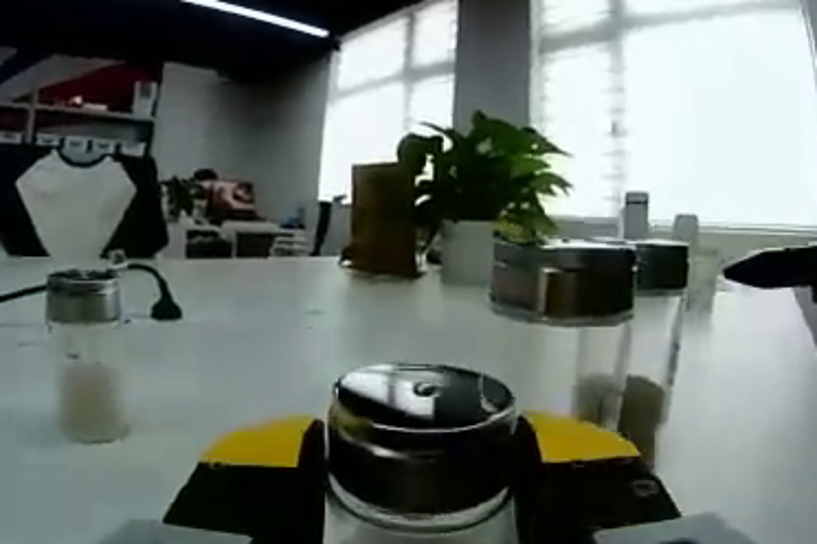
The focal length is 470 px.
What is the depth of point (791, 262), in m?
0.24
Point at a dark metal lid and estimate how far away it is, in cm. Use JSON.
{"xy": [416, 431], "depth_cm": 9.7}
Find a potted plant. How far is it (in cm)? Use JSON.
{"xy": [484, 176], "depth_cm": 92.5}
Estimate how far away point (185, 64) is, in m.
4.59
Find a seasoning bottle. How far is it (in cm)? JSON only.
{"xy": [84, 297], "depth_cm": 18.6}
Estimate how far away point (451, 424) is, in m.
0.10
